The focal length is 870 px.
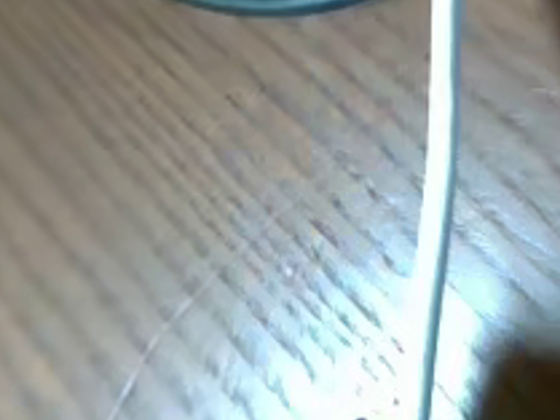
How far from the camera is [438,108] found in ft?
0.334

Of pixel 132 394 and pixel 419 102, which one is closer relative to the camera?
pixel 419 102

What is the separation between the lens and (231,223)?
12.6cm

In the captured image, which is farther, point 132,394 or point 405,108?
point 132,394

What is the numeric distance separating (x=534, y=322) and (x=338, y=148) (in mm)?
34

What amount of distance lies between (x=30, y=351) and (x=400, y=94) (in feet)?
0.246

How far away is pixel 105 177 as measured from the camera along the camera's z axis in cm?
13.7

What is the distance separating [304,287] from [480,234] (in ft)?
0.087

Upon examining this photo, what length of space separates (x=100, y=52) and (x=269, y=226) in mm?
40

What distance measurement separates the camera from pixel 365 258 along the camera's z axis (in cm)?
11.5

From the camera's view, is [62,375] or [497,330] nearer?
[497,330]

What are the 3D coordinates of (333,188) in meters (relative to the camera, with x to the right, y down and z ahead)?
(0.007, -0.003, 0.117)

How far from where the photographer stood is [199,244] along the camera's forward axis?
5.05 inches

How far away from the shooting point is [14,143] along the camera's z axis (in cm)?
14.6

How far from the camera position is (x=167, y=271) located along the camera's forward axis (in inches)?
5.18

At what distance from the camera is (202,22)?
0.127 m

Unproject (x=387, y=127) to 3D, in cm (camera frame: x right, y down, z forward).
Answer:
(1.4, -1.1, 11.3)
